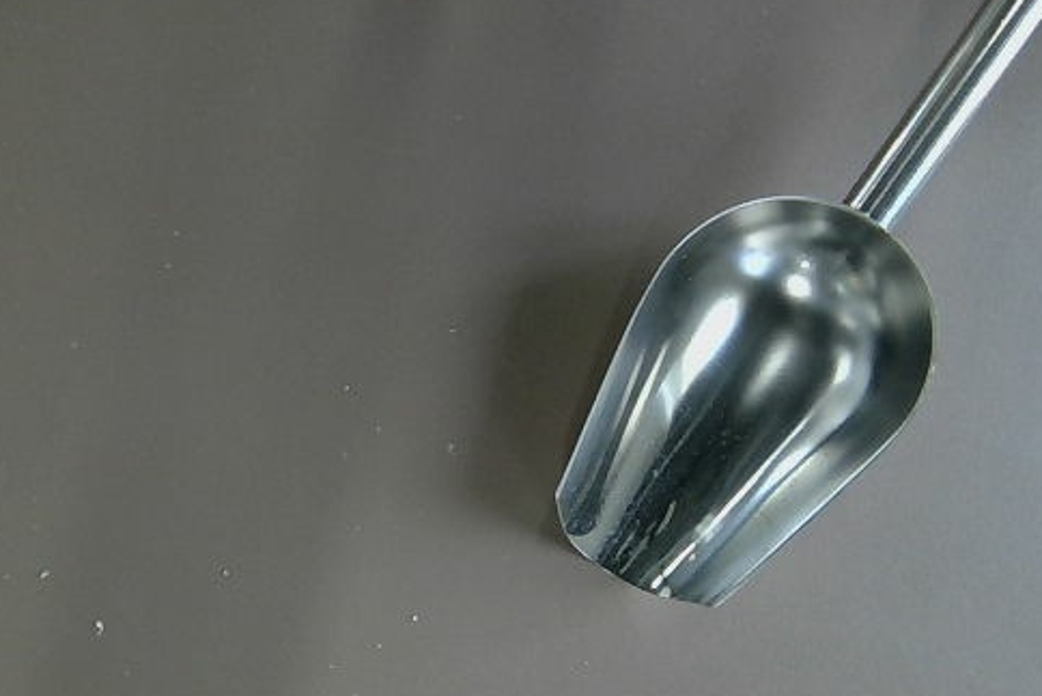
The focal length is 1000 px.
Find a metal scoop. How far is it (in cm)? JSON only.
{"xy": [769, 369], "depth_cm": 34.3}
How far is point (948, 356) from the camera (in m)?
0.368
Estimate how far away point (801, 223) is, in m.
0.328
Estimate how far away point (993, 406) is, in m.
0.369
